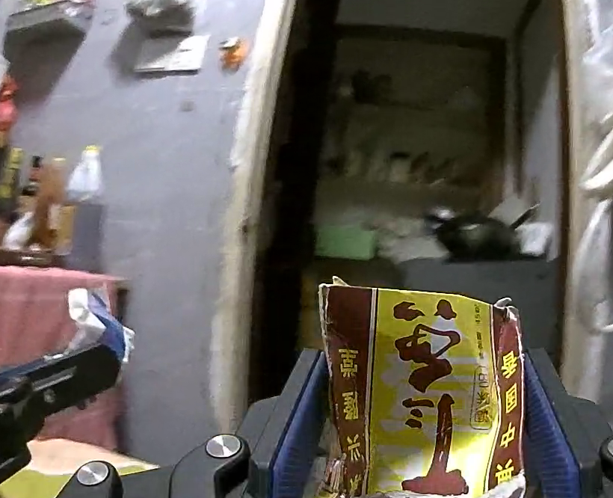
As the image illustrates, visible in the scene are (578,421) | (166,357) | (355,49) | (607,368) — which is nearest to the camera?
(578,421)

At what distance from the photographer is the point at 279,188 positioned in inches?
67.32

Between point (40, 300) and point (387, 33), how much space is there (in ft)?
6.92

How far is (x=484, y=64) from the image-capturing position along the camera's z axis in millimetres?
2089

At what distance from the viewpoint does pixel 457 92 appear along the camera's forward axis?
6.921ft

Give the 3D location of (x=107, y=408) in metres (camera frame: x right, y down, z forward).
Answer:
(-0.403, 0.302, 0.802)

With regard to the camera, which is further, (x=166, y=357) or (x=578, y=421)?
(x=166, y=357)

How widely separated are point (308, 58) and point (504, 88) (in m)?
0.99

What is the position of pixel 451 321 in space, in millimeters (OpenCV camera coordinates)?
(37, 19, 113)

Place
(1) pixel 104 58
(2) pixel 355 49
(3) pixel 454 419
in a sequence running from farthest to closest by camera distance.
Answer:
(2) pixel 355 49 > (1) pixel 104 58 > (3) pixel 454 419

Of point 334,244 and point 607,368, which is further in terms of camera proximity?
point 334,244

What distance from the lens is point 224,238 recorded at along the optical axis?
0.90 m

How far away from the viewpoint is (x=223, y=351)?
88.5 cm

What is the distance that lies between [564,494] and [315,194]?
2.10m

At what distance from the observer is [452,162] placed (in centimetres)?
208.1

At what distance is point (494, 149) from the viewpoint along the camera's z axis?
2014 mm

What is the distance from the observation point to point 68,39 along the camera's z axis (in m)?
1.02

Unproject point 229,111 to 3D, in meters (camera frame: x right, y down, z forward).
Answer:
(-0.170, -0.282, 0.924)

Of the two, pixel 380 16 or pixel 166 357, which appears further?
pixel 380 16

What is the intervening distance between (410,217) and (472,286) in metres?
0.97

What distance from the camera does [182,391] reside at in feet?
2.91

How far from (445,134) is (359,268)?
0.78 m

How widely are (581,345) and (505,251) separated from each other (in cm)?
61.0
